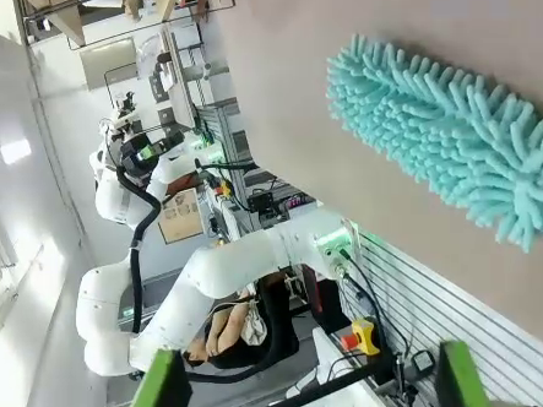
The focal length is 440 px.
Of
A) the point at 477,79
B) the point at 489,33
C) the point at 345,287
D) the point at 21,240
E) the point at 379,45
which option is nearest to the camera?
the point at 489,33

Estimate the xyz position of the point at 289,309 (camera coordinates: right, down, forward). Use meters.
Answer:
(0.133, 0.782, 3.198)

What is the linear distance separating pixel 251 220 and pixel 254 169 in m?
0.321

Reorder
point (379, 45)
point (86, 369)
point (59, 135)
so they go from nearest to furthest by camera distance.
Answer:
point (379, 45)
point (86, 369)
point (59, 135)

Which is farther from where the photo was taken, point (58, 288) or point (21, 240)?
point (58, 288)

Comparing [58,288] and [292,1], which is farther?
[58,288]

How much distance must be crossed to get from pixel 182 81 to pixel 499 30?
208.4 centimetres

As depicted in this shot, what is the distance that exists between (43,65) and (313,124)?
6098mm

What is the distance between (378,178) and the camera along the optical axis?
0.550m

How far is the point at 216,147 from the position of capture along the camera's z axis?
8.103ft

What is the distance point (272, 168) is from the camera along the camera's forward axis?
3.381 ft

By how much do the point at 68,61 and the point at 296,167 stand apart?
5.864 meters

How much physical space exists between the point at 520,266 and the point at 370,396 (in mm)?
756

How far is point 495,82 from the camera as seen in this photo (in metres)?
0.305

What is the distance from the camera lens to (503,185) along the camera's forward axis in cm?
30.4

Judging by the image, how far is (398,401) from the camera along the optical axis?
0.884 m

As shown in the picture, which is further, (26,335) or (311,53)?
(26,335)

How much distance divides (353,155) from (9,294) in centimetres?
350.0

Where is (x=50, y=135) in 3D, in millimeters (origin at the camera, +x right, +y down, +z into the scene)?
(-3135, -1015, 5725)

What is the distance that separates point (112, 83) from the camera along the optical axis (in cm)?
568.2

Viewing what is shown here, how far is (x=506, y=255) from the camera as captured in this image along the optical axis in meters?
0.351

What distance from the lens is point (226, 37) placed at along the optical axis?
1071mm

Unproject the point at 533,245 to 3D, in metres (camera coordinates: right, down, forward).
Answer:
(0.212, 0.031, 0.314)
